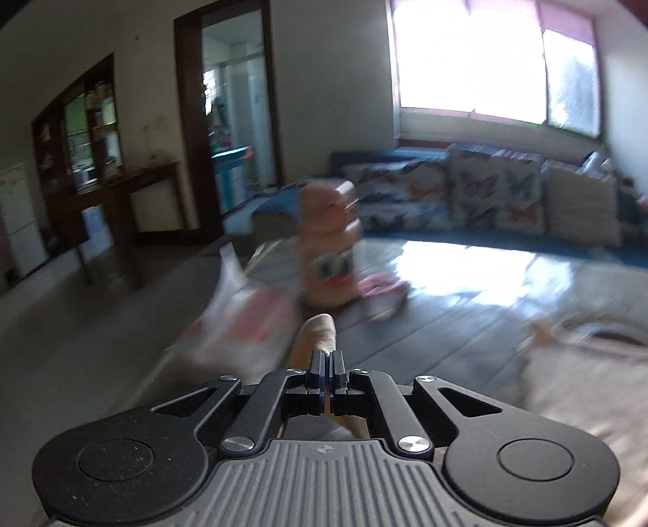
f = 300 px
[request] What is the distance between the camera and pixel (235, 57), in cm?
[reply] 312.3 centimeters
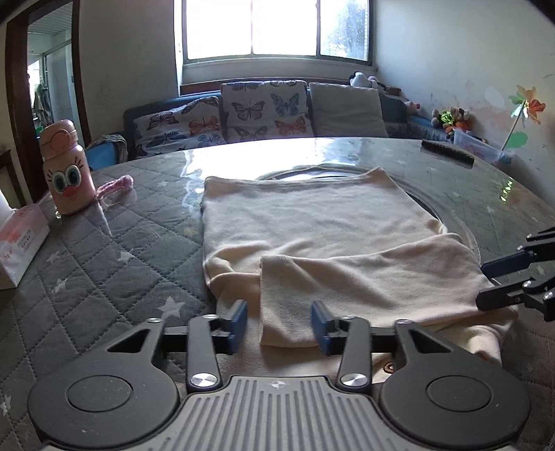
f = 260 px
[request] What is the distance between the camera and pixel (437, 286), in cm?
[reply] 19.3 centimeters
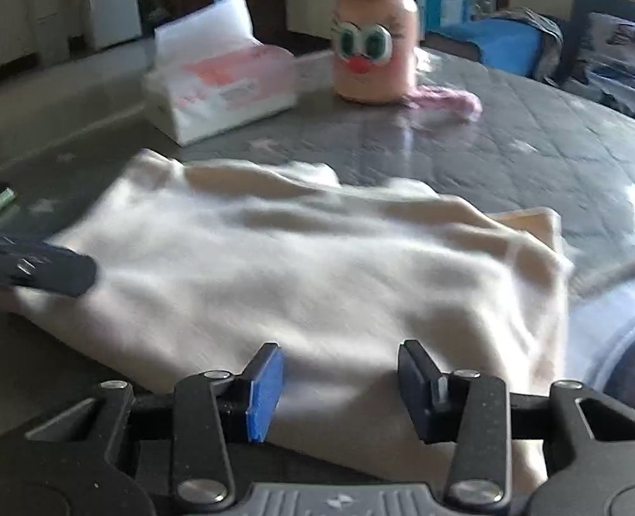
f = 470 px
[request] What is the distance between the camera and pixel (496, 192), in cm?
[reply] 30.1 centimeters
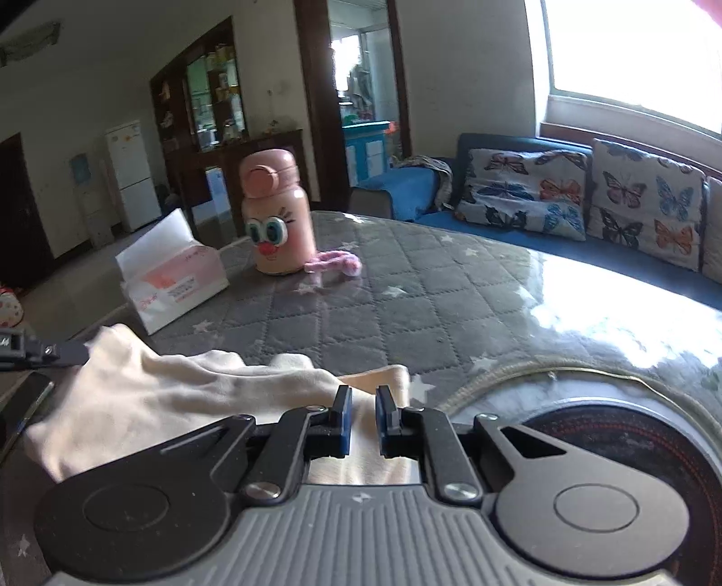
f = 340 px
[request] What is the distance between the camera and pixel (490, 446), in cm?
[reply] 7.3 centimeters
